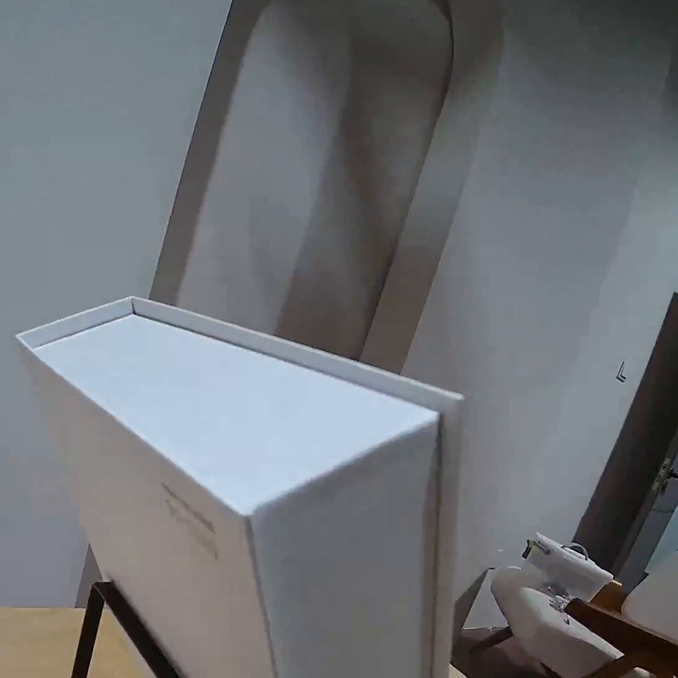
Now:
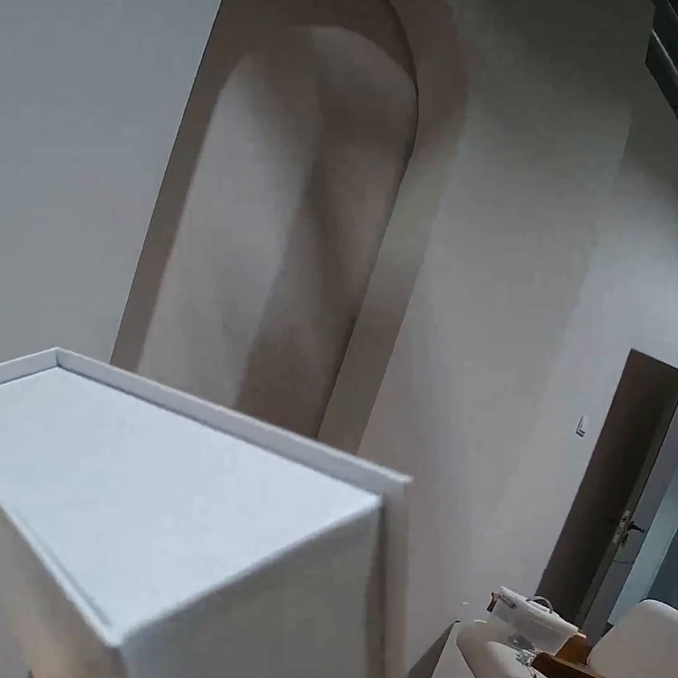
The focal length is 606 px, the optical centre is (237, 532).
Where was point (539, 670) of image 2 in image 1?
[572, 616]
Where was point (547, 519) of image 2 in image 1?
[586, 465]
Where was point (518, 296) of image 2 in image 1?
[558, 236]
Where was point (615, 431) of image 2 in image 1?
[657, 377]
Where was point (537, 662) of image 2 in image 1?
[571, 607]
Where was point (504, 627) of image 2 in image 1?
[539, 574]
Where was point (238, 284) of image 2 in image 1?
[272, 228]
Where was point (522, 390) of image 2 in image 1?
[562, 333]
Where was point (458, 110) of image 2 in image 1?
[494, 48]
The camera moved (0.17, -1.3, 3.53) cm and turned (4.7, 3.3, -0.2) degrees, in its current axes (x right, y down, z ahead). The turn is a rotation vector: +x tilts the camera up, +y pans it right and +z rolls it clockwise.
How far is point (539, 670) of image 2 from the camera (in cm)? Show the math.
Match in image 1: (572, 616)
Lens distortion: too large to triangulate
Depth: about 192.0 cm
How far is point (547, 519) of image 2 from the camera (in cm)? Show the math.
Match in image 1: (586, 465)
Lens distortion: too large to triangulate
Depth: about 289.2 cm
